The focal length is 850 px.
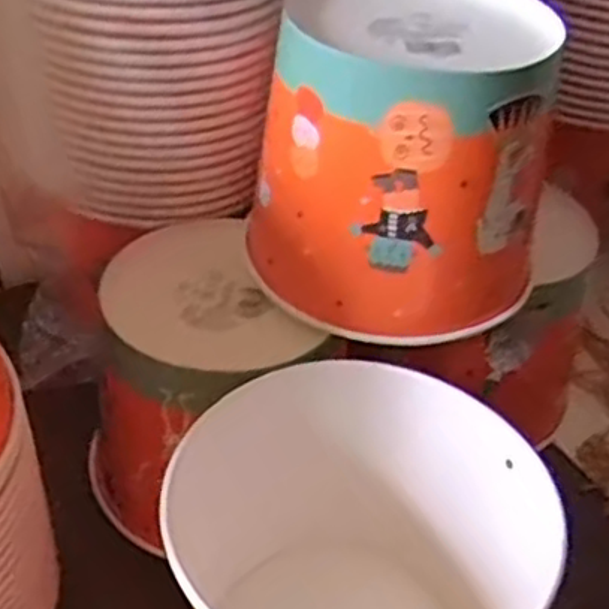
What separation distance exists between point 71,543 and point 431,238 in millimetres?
270

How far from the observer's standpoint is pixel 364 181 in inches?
14.96

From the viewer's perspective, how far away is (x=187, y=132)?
1.516 feet

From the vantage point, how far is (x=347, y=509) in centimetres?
46.7

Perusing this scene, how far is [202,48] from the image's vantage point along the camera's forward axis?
43.7 centimetres

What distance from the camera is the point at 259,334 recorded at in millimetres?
437

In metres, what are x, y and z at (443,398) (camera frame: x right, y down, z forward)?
(0.067, 0.046, 0.408)

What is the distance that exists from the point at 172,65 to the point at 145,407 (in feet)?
0.580

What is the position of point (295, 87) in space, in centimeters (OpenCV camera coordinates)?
(-0.4, -9.8, 38.6)

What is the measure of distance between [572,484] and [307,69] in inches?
13.44

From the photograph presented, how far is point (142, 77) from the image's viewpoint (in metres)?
0.440

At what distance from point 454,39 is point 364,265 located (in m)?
0.114

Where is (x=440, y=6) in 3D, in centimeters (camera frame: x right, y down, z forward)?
(6.8, -14.9, 43.0)

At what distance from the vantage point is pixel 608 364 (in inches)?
24.85

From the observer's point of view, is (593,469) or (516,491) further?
(593,469)

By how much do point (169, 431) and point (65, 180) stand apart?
0.554ft

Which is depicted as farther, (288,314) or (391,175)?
(288,314)

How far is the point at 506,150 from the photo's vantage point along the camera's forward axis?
0.383m

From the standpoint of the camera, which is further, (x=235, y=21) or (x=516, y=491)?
(x=235, y=21)

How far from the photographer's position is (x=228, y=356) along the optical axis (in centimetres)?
42.0

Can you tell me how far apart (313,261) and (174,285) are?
89 mm

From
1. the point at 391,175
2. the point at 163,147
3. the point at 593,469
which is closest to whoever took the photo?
the point at 391,175

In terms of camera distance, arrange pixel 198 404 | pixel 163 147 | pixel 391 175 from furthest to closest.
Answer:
pixel 163 147, pixel 198 404, pixel 391 175
